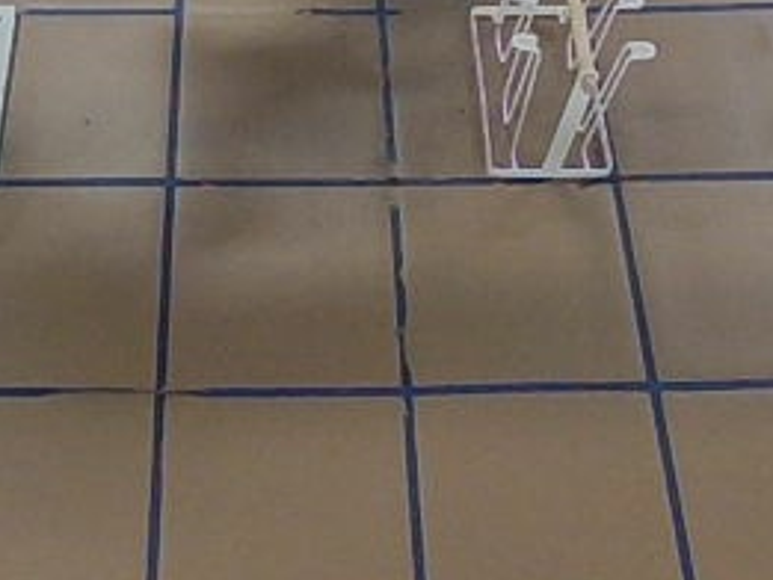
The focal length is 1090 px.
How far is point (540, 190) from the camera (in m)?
1.173
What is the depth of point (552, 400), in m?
1.055
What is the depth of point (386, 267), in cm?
112.1
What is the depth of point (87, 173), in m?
1.190
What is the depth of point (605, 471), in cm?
101.8
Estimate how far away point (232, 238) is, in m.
1.147
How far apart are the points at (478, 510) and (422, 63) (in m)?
0.519
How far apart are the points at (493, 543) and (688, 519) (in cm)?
18.0
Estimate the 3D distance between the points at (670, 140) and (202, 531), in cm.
65.6
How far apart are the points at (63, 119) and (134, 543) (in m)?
0.484
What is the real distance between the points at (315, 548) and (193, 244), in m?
0.339
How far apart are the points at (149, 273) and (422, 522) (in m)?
0.368
